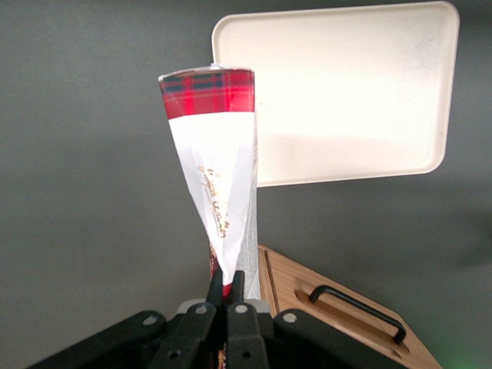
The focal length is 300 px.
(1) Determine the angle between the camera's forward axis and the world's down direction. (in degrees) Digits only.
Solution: 15
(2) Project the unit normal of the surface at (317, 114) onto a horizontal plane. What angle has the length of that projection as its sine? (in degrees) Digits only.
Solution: 1
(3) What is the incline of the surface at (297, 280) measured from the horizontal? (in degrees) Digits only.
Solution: 90
